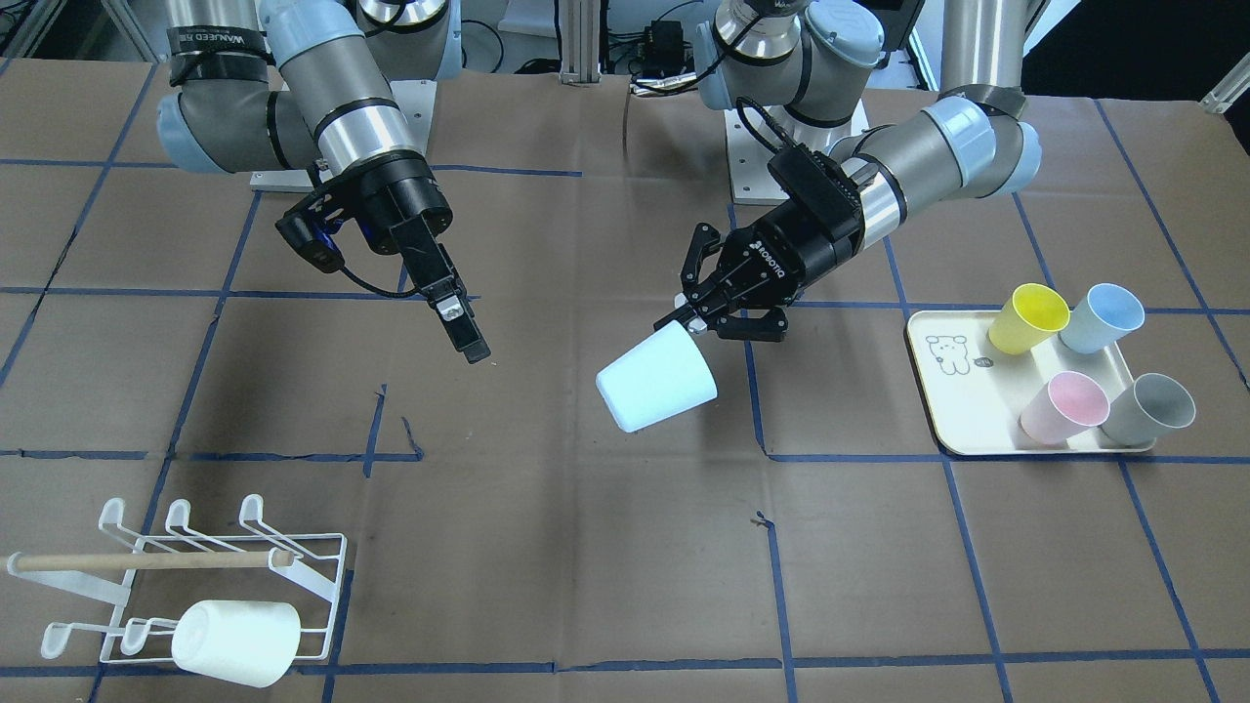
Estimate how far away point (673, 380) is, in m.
0.555
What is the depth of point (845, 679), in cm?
74.1
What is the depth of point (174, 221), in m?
1.005
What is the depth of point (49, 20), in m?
2.350
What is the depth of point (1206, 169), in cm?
115.8
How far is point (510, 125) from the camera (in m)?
1.141
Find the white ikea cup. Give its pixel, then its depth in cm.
(253, 643), 60.8 cm
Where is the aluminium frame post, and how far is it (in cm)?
(580, 18), 109.0 cm
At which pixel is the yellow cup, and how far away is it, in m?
(1033, 311), 0.944 m
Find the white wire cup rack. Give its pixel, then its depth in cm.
(147, 586), 74.9 cm
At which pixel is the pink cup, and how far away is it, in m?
(1070, 402), 0.881 m
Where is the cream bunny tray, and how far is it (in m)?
(978, 395), 0.919 m
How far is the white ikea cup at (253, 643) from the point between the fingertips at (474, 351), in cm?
33.4
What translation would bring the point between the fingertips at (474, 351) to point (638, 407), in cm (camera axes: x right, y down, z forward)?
13.8, 4.6, -1.9
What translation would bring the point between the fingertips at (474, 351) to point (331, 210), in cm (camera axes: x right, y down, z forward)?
-11.8, -11.8, -0.6
